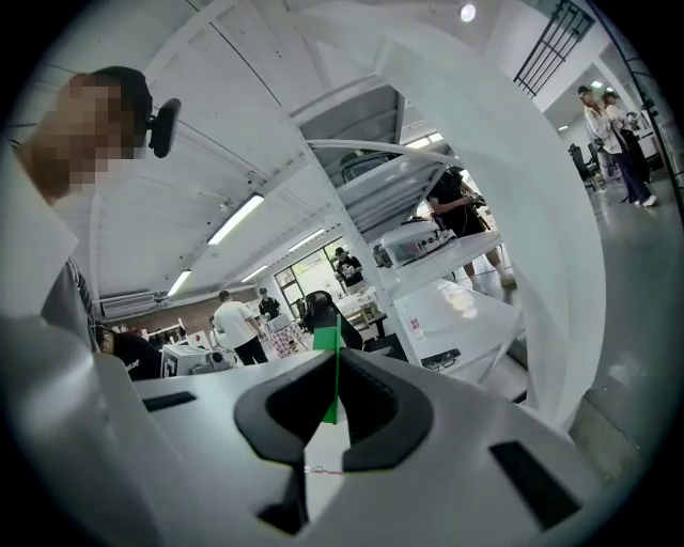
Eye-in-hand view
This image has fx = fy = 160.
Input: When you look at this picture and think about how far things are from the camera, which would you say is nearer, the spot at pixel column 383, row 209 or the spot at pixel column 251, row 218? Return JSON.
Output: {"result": "spot at pixel column 383, row 209"}
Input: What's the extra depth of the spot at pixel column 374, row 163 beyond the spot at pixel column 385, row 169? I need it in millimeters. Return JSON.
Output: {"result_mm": 136}
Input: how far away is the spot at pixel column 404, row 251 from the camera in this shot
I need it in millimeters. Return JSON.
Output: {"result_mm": 995}
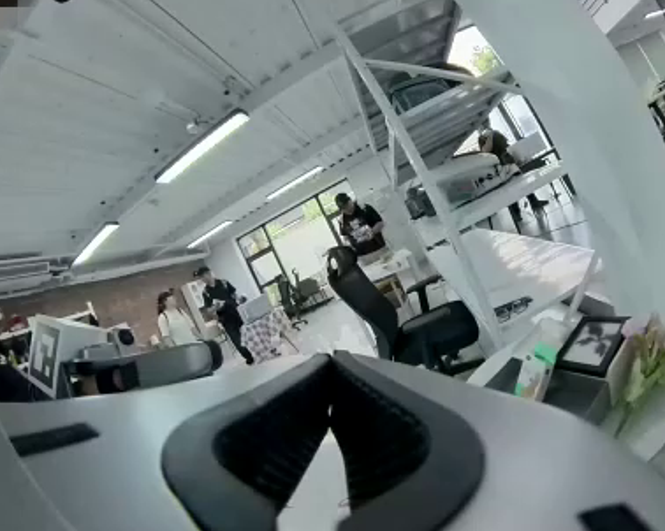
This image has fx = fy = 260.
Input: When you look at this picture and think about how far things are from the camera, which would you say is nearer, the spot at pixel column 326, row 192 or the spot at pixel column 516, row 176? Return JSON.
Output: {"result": "spot at pixel column 516, row 176"}
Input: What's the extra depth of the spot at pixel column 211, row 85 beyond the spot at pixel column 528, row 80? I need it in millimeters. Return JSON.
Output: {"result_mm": 1404}
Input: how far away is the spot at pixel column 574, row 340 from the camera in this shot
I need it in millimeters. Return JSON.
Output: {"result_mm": 419}
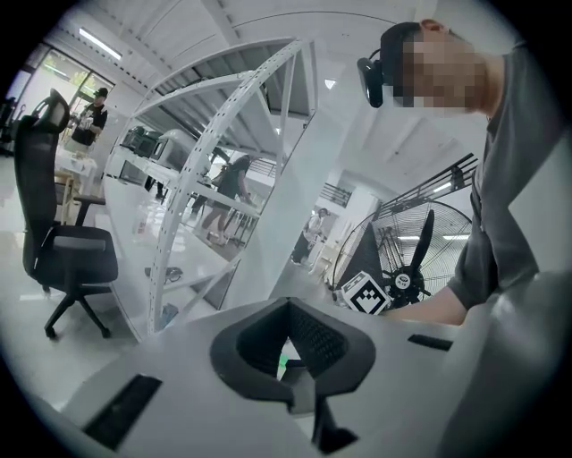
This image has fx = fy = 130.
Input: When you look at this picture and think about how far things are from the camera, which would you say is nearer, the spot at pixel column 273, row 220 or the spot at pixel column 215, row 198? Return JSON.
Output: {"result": "spot at pixel column 215, row 198"}
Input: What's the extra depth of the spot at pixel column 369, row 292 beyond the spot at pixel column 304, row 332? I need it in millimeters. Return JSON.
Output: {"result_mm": 120}
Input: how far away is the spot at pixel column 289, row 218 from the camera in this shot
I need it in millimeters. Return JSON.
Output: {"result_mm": 704}
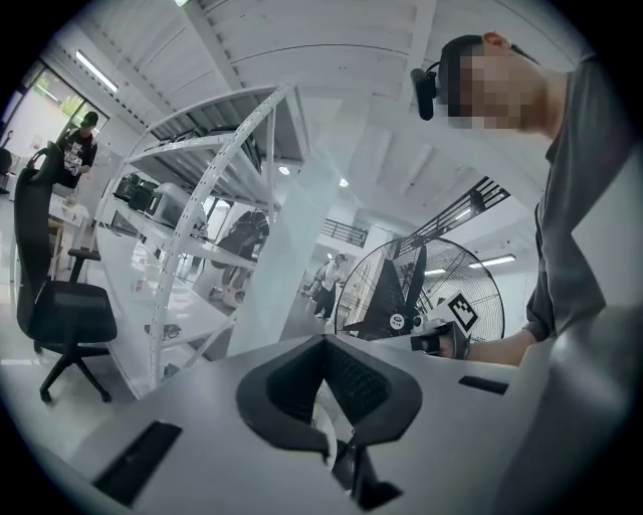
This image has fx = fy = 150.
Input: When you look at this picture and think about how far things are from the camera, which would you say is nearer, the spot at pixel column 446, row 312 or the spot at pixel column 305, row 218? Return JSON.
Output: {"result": "spot at pixel column 446, row 312"}
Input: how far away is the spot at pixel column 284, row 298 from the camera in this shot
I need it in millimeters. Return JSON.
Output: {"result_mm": 775}
